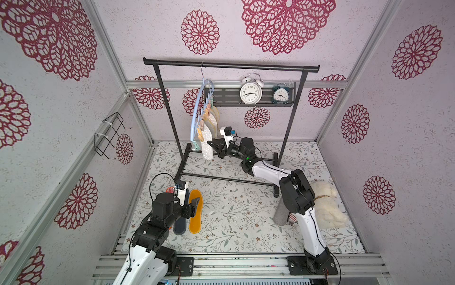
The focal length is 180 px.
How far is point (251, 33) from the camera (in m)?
0.79
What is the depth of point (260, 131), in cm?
124.1
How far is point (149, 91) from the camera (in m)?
0.99
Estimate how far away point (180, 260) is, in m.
0.77
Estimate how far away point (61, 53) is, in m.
0.60
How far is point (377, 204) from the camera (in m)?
0.80
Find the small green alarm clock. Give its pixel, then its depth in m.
(281, 95), 0.915 m
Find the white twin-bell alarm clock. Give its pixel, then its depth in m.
(251, 91), 0.893 m
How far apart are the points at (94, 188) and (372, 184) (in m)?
1.25
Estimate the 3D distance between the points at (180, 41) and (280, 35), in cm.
45.2
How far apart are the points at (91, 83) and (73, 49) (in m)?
0.12
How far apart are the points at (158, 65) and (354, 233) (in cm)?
114.2
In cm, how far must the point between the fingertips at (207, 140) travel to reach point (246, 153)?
20.4
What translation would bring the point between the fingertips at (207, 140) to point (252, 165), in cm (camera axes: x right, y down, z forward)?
20.2, 11.5, -9.0
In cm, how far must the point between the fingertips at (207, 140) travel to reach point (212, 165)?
29.3
